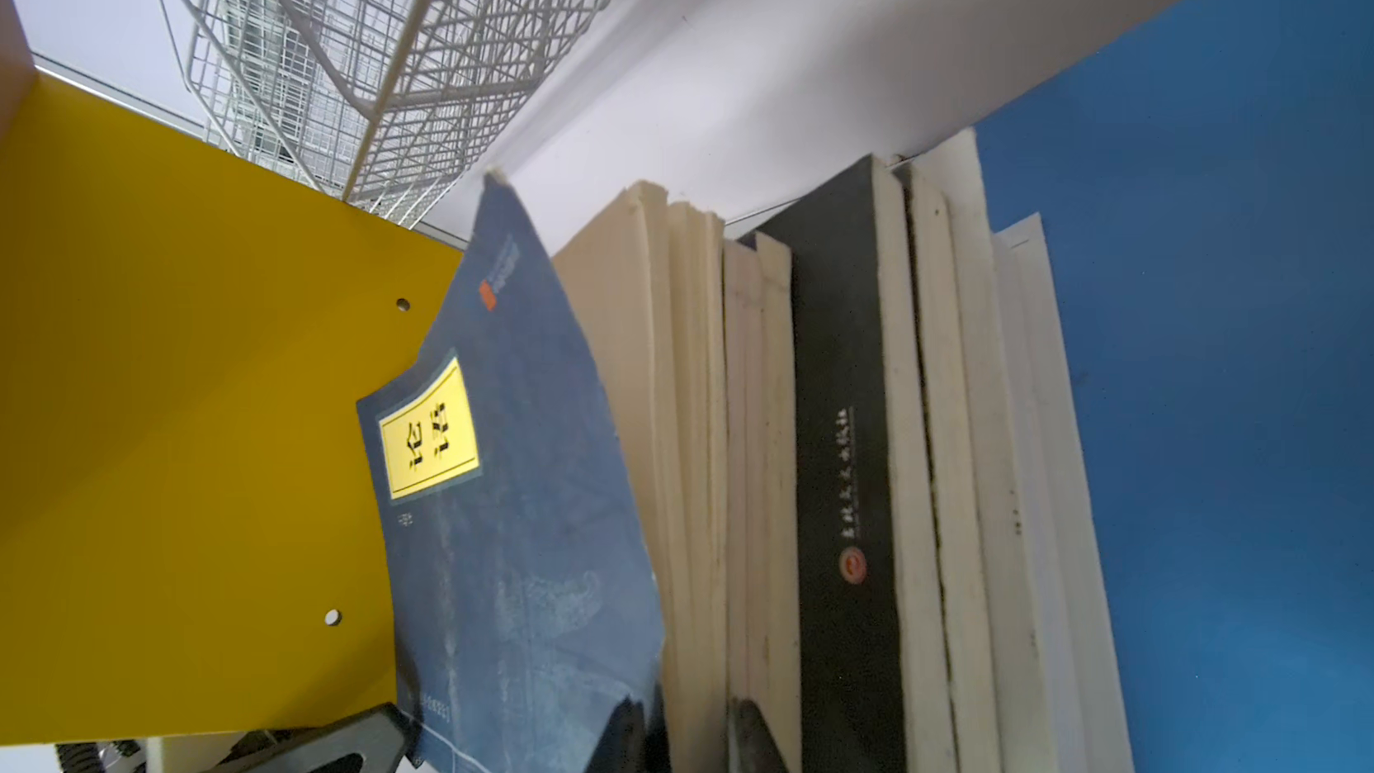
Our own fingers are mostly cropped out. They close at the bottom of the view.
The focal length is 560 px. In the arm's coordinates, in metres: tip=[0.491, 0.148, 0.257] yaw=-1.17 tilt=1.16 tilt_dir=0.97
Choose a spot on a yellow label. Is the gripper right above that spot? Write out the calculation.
Yellow label: at (428, 431)
Spot straight below the gripper: (769, 726)
Gap right in the image ≈ -0.085 m
Gap up in the image ≈ 0.073 m
Image right, in the arm's axes = (cos(yaw), sin(yaw)) = (cos(-1.17), sin(-1.17)) = (0.390, -0.921)
Image up, in the arm's axes = (-sin(yaw), cos(yaw)) = (0.921, 0.390)
Move = gap right × image right + gap up × image up = -0.085 × (0.390, -0.921) + 0.073 × (0.921, 0.390) = (0.034, 0.107) m
New position = tip + move = (0.491, 0.148) + (0.034, 0.107) = (0.525, 0.255) m
Distance to move = √(0.034² + 0.107²) = 0.112 m
Lined up (within 0.02 m)? 0.112 ≥ 0.02, so no
